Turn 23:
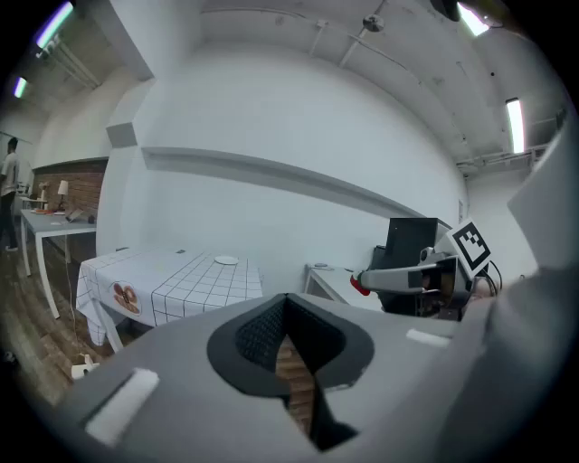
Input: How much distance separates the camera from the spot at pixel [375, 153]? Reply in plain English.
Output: Roughly 100.4 cm.
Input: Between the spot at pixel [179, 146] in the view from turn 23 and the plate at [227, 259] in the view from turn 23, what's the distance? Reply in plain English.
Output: Straight line: 91.2 cm.
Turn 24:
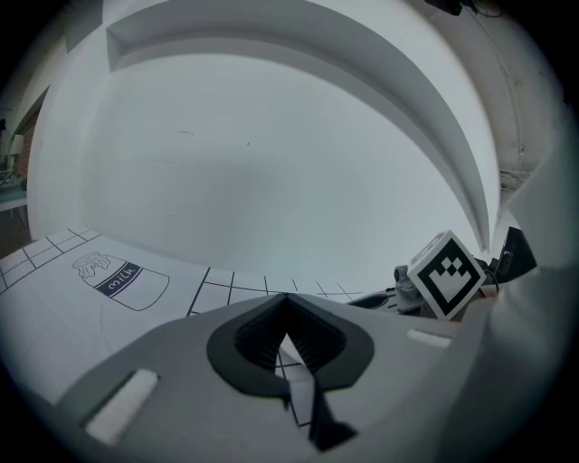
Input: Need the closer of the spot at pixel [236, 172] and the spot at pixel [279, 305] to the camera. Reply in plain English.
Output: The spot at pixel [279, 305] is closest.
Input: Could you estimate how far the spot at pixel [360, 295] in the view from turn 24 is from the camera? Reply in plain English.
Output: 31.8 cm or so.
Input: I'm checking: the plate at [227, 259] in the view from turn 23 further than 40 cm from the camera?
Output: Yes.
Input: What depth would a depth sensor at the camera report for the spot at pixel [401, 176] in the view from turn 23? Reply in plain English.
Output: 107.7 cm from the camera.
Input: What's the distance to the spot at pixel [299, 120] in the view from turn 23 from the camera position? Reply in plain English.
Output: Looks like 87.8 cm.
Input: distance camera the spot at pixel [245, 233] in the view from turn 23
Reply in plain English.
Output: I'd estimate 97.1 cm.
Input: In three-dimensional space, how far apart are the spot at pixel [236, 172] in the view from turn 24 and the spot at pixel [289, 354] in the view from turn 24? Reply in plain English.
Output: About 36.7 cm.
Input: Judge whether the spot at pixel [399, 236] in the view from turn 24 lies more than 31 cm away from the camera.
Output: Yes.
